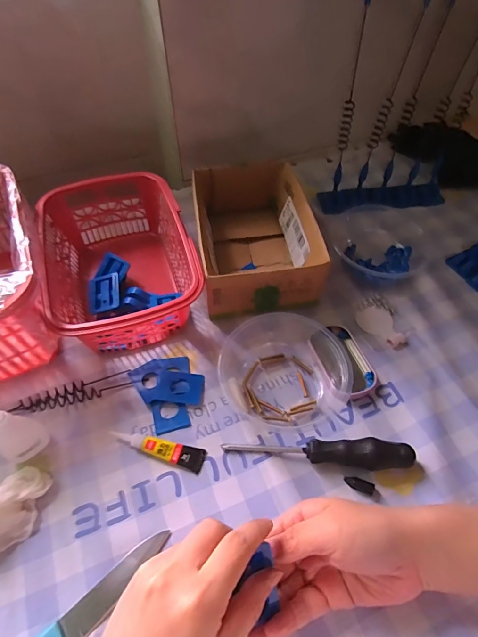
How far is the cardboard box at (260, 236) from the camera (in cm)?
44.5
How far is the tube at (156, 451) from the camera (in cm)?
33.3
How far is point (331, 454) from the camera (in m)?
0.309
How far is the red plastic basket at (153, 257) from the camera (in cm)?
41.9
